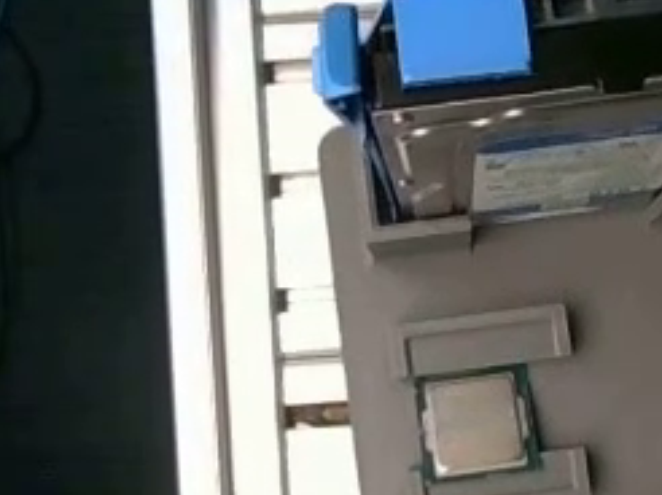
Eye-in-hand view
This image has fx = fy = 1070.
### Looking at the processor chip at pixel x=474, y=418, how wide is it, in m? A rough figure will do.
It measures about 0.03 m.

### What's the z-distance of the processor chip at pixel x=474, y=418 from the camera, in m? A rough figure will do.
I'd say 0.35 m.

